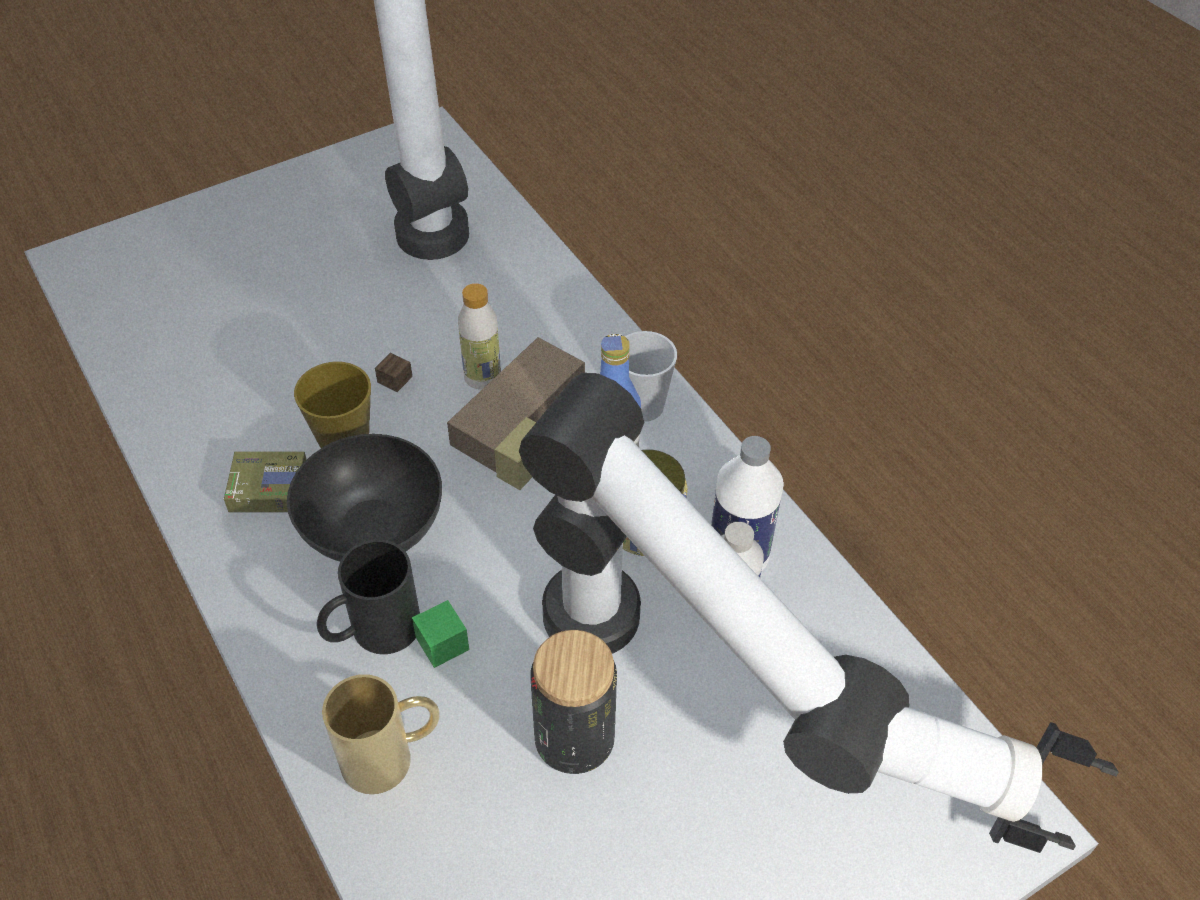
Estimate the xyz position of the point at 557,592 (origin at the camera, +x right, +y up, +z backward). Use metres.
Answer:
(-0.046, -0.153, -1.364)

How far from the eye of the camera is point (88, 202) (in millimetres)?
2938

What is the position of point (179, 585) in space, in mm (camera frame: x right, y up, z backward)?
(-754, -243, -2273)

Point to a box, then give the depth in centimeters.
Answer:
[261, 480], 146.7 centimeters

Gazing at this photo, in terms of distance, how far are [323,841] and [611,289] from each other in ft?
5.687

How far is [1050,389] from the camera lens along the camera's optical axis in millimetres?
2593

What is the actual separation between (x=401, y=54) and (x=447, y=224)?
271 millimetres

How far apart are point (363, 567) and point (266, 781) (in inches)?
33.71

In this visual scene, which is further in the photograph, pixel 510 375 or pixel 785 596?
pixel 510 375

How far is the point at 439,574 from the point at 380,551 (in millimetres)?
108

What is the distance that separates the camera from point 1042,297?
276.5cm

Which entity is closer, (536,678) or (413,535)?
(536,678)

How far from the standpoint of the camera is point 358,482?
148.4cm

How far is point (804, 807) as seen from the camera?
124.9 centimetres

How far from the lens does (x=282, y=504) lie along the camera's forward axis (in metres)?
1.459

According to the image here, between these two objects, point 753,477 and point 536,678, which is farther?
point 753,477

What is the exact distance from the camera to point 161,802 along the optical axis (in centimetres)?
201.4

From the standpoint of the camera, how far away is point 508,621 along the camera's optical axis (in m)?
1.381
